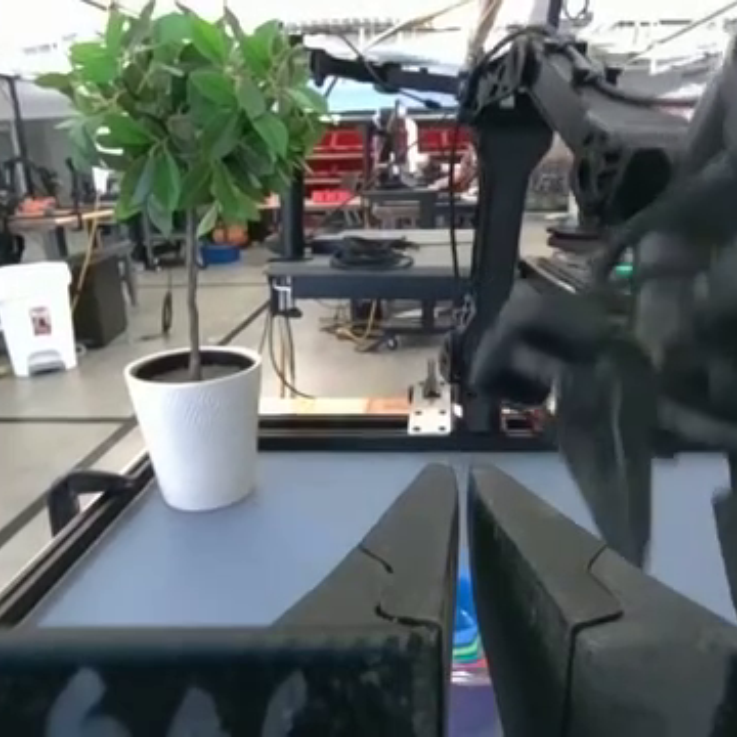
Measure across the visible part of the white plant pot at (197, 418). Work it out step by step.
Physical size ≈ 10.7 cm
Opposite edges: (143, 432), (257, 426)
Size in pixels = √((257 − 143)² + (432 − 426)²) = 114 px
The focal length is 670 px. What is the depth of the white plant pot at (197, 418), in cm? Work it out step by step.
Depth = focal length × physical size / size in pixels = 670 × 10.7 / 114 = 62.9 cm
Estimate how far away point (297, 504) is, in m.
0.659
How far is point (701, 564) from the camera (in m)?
0.549
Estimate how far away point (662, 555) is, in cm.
56.3
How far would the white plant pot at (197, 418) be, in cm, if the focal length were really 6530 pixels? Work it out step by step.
Depth = focal length × physical size / size in pixels = 6530 × 10.7 / 114 = 612.9 cm
